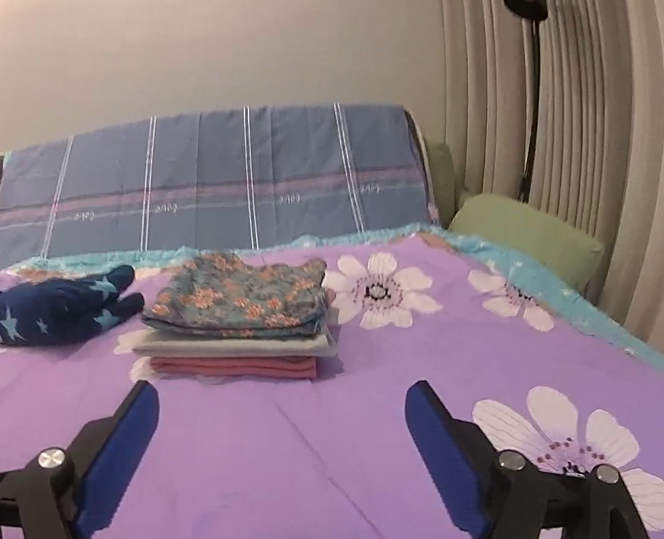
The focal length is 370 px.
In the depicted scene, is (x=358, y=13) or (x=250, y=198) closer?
(x=250, y=198)

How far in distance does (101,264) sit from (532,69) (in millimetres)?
1436

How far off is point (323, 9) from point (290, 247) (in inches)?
39.14

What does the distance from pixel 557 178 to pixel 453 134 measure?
0.609 meters

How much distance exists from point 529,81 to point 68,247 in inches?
59.80

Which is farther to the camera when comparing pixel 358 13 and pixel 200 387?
pixel 358 13

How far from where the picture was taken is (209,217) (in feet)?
3.308

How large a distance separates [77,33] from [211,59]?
0.575 m

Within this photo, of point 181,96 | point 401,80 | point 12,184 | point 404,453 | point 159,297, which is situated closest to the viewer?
point 404,453

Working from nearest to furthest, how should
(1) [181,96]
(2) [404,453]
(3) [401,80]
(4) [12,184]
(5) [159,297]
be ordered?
(2) [404,453], (5) [159,297], (4) [12,184], (1) [181,96], (3) [401,80]

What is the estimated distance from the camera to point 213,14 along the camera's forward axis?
3.592 feet

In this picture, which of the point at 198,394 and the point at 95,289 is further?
the point at 95,289

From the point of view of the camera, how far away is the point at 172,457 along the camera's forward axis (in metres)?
0.263

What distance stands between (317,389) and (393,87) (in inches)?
53.43

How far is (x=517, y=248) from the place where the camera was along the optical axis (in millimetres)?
881

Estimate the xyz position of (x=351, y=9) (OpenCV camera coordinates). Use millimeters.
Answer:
(117, -1044, 1226)

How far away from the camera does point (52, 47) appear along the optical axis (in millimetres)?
934

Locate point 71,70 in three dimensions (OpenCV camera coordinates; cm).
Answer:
(-94.4, -78.1, 98.9)

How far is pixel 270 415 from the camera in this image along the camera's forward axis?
324mm

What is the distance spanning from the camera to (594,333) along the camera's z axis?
51.2 centimetres

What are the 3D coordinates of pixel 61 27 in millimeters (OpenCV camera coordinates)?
(-1000, -981, 919)

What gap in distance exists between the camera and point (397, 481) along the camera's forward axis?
243mm

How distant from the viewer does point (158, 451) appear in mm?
269
